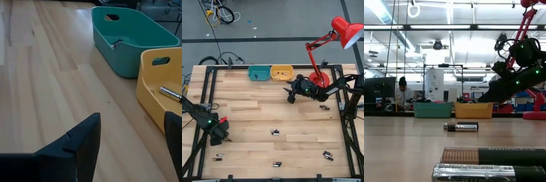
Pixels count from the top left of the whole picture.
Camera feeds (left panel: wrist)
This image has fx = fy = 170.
For alignment with the yellow bin near 145,96, the direction of travel is right.
Along where the gripper points, the separation between its tips and the yellow bin near 145,96 is 0.08 meters.
